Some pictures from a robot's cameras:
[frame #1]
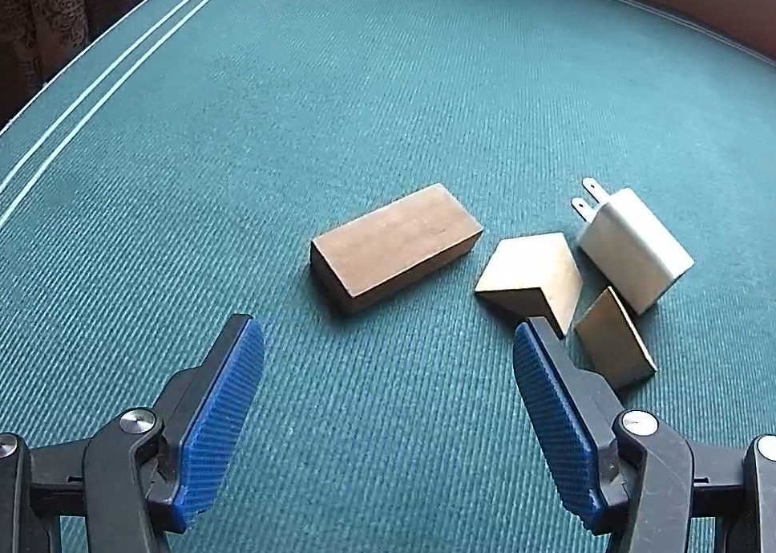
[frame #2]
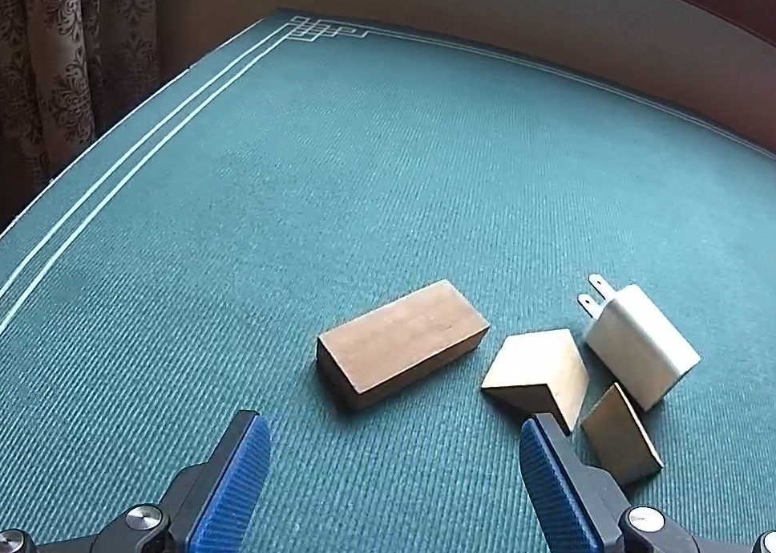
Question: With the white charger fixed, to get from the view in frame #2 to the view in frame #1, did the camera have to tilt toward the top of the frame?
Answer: No

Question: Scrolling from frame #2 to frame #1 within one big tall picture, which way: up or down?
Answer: Down

